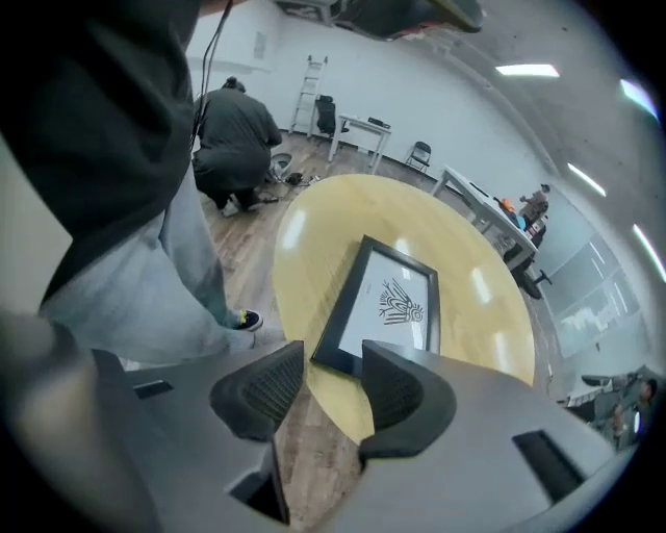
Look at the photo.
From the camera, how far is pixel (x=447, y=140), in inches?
Roughly 106.2in
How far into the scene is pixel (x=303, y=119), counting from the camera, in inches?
Roughly 115.9in
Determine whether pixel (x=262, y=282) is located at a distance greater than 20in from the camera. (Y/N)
Y
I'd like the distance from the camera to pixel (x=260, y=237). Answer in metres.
Roughly 1.090m
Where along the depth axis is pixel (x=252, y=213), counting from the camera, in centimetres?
Roughly 121.2cm
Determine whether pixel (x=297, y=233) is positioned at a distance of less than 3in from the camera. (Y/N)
N
